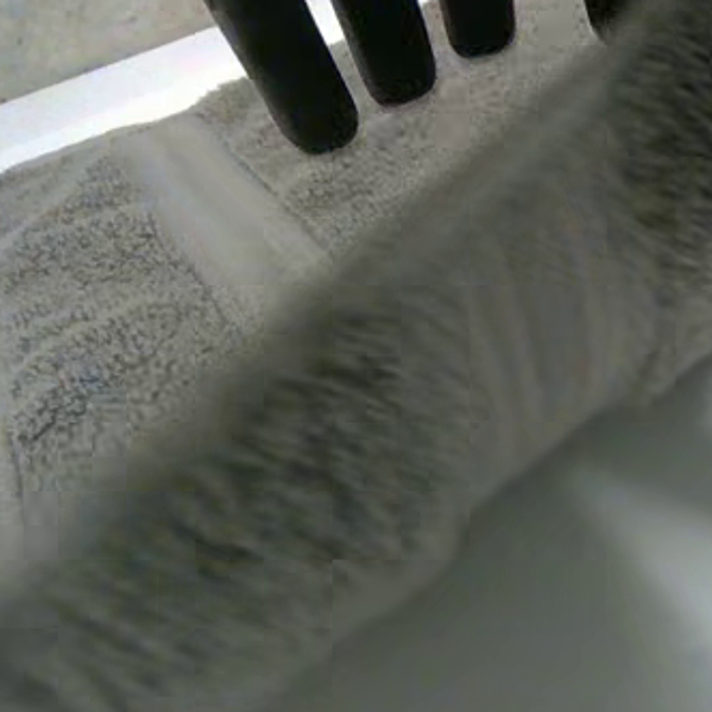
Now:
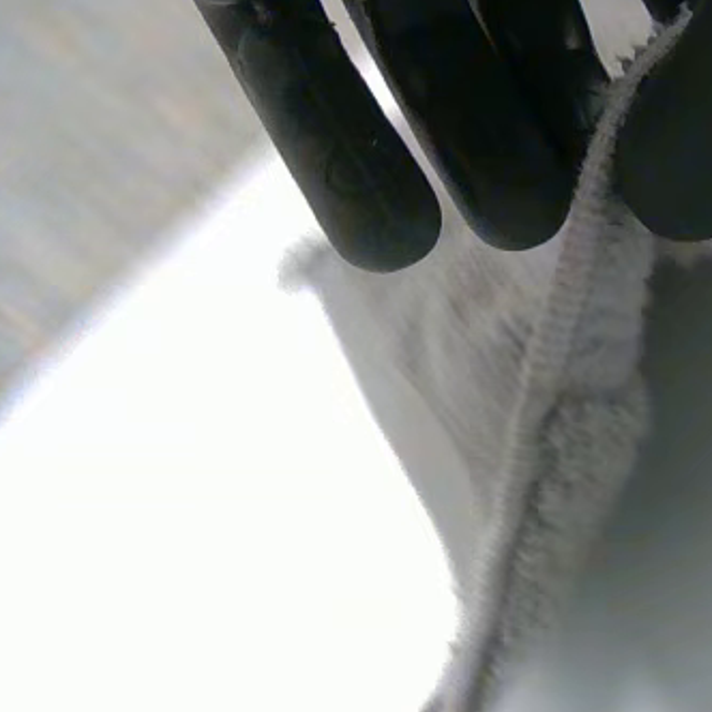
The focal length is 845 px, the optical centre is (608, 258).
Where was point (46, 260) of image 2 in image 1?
out of view
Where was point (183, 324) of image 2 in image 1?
out of view
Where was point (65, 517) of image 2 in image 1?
out of view
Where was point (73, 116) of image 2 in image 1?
out of view
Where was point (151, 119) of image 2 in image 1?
out of view
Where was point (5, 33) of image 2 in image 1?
out of view
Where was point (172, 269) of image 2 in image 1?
out of view
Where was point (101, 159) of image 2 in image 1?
out of view
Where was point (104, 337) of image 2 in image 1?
out of view
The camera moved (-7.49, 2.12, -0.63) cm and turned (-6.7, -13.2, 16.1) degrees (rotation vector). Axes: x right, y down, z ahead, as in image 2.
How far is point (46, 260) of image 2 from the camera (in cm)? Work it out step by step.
In image 1: out of view, so can't triangulate
Depth ≈ 59.1 cm
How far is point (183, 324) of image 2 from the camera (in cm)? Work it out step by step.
In image 1: out of view, so can't triangulate
Depth ≈ 50.1 cm
